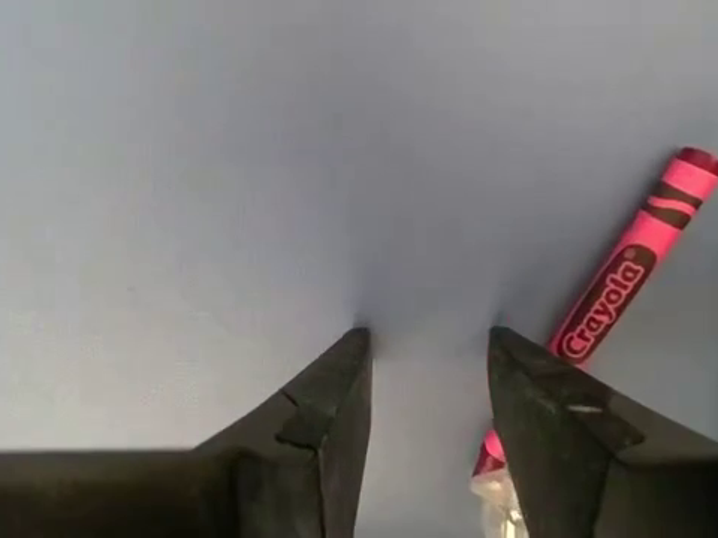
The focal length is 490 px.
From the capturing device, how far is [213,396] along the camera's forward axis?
119 mm

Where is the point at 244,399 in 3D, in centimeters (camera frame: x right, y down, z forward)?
(-2.7, 3.2, 11.9)

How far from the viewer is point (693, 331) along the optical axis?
0.108m

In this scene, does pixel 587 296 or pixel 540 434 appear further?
pixel 587 296

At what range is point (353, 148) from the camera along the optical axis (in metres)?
0.091

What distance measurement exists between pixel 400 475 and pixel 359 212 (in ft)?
0.250

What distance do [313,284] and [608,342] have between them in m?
0.069

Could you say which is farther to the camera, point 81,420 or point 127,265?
point 81,420

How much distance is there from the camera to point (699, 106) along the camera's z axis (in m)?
0.085

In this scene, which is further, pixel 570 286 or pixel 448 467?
pixel 448 467

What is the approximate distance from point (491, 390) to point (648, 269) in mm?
44

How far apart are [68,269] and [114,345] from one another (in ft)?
0.066

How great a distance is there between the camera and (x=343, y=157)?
0.092 meters

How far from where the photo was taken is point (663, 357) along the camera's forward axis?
11.2cm

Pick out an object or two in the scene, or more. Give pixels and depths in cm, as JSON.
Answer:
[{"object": "pink crayon", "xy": [628, 269], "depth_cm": 9.4}]

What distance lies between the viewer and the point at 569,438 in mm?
70

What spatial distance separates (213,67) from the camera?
8.5 centimetres

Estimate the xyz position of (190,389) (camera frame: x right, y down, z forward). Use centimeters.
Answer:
(-4.0, 2.9, 11.8)
